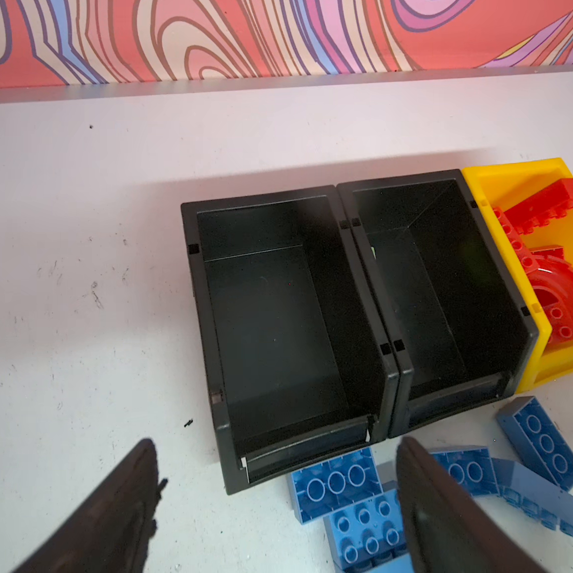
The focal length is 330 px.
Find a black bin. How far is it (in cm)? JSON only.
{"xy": [302, 373], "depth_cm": 28.3}
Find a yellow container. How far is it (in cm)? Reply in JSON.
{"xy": [504, 183], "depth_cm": 32.3}
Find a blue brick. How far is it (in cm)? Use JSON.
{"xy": [527, 425], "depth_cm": 28.0}
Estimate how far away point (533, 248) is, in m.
0.35
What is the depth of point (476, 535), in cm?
6.0
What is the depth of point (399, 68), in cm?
48.2
